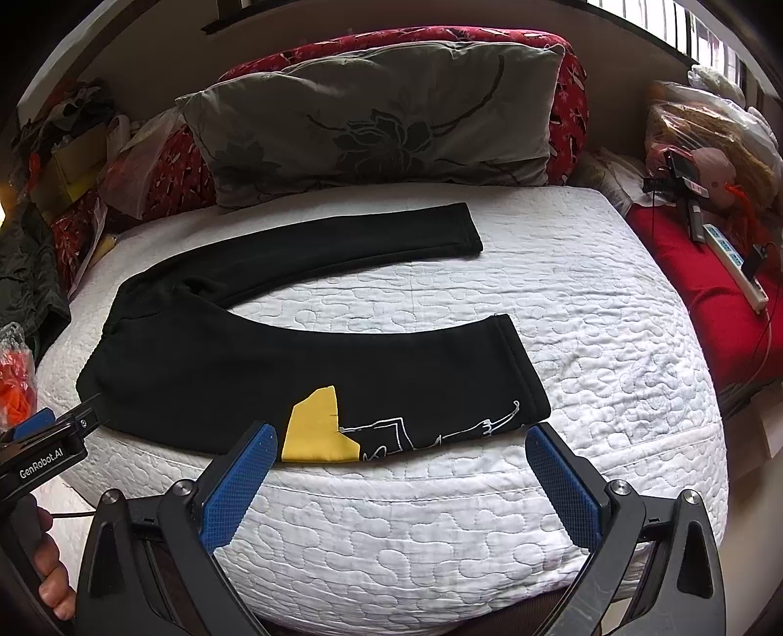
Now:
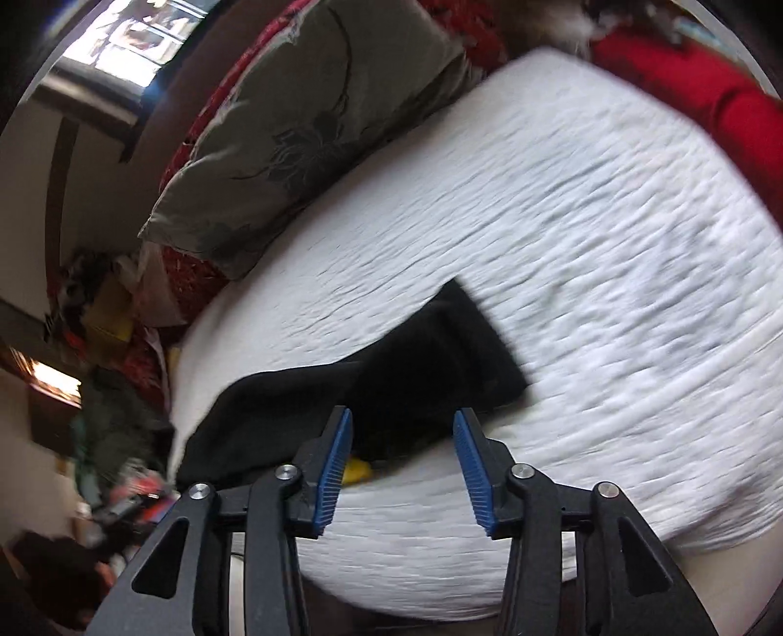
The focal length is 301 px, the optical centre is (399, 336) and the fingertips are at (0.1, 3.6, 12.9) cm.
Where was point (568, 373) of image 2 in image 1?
[571, 419]
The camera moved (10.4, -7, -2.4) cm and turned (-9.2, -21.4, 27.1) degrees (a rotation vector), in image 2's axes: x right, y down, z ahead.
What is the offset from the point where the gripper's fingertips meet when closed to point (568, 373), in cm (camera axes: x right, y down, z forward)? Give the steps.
In image 1: (571, 419)
Lens distortion: too large to triangulate
Estimated depth ≈ 16.4 cm
Right of the camera ≈ 10.5 cm
Down from the camera ≈ 2.3 cm
From the fingertips = (right, down, depth) - fingertips = (10.5, 2.3, 16.4) - (0.1, 3.6, 12.9) = (10.4, -1.3, 3.5) cm
If I closed now, would that point be between the fingertips? no
